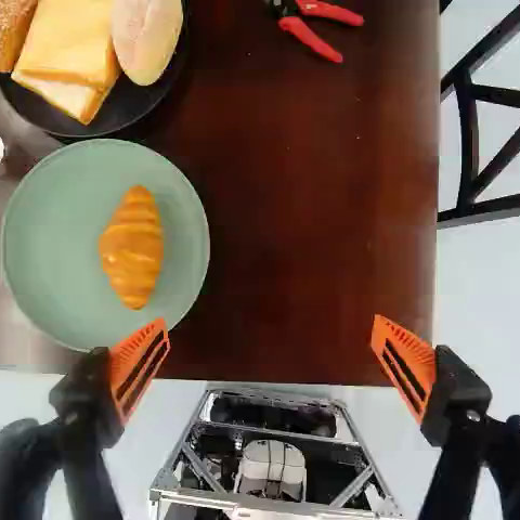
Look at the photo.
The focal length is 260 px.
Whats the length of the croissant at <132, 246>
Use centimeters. Looks like 14 centimeters.
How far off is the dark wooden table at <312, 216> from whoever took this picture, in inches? About 13 inches.
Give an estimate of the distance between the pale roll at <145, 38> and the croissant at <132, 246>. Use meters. roughly 0.22 meters
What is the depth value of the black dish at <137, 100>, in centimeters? 31 centimeters, roughly.
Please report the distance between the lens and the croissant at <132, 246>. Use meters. Around 0.28 meters.
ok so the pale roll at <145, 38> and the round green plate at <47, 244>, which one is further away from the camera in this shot The farther one is the round green plate.
